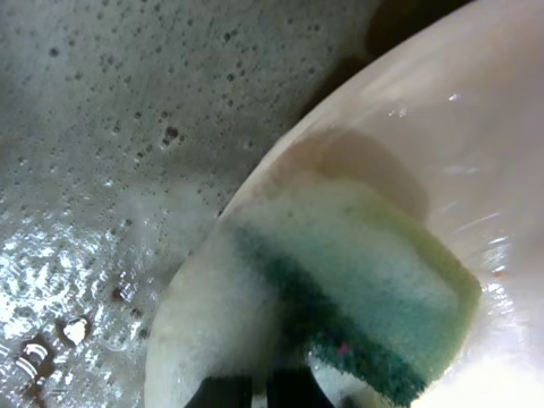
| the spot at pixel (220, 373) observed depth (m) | 0.07 |
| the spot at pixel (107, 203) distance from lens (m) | 0.08 |
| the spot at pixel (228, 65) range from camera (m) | 0.07 |
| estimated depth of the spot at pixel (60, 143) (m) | 0.08 |
